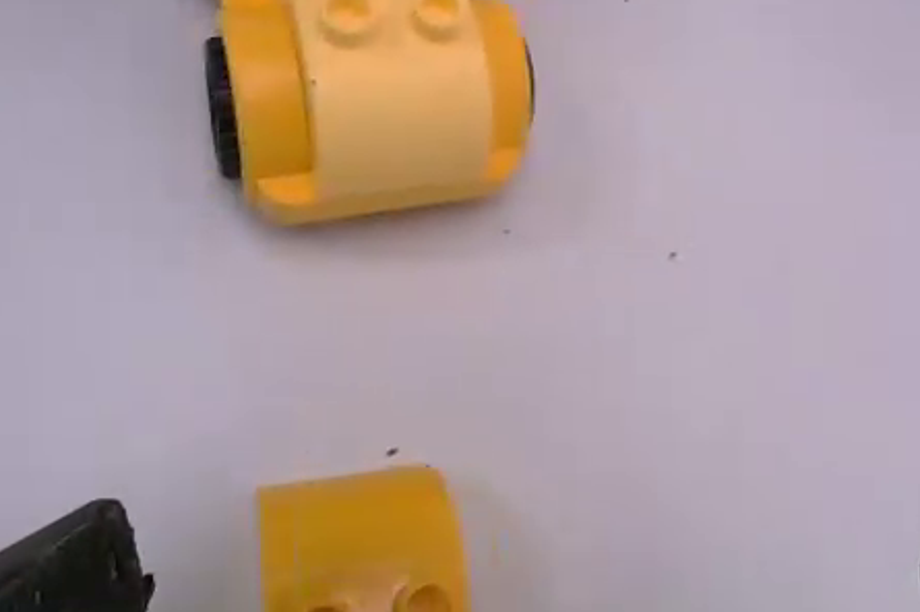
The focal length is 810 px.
Operator: What's the fingertip-to-target distance if the target is the yellow block seen at (366, 588)? Don't use digits.
Robot: Four centimetres.
